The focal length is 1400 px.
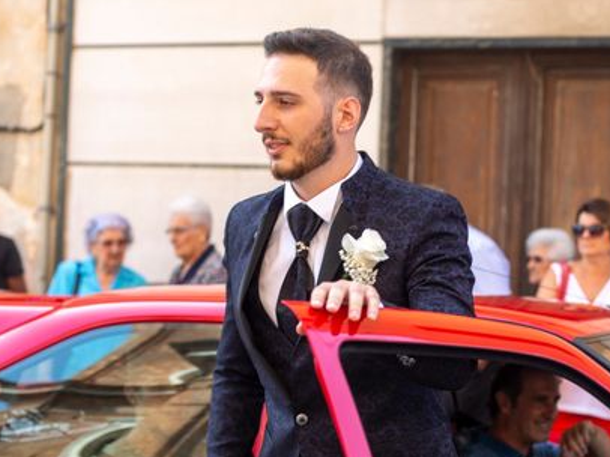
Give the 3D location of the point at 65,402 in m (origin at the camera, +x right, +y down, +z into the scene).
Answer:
(-0.63, 0.46, 3.69)

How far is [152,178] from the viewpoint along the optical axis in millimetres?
9226

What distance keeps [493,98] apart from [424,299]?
6.28 meters

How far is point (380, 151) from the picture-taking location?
8.73 m

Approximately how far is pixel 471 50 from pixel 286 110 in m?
6.11

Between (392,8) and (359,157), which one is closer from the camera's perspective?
(359,157)

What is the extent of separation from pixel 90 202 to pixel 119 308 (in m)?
5.79

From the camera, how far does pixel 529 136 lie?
8.64 m

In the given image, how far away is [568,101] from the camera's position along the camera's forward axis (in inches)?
337

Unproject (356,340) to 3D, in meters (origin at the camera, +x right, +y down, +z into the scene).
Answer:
(0.09, 0.20, 2.47)

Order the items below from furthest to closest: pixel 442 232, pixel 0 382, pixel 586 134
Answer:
1. pixel 586 134
2. pixel 0 382
3. pixel 442 232

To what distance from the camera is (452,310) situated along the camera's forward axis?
8.47ft

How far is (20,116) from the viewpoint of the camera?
9.63 m

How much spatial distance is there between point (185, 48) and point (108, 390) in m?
5.72

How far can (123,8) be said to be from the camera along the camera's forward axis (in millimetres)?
9357

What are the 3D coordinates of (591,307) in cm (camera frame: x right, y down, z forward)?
(77, 21, 373)

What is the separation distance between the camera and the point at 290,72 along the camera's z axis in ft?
8.83

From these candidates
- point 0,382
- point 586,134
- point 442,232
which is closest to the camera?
point 442,232

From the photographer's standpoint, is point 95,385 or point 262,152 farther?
point 262,152

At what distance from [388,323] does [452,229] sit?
278mm

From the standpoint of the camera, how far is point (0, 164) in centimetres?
970

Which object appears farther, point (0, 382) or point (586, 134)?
point (586, 134)

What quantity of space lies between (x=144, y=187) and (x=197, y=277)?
2718 mm
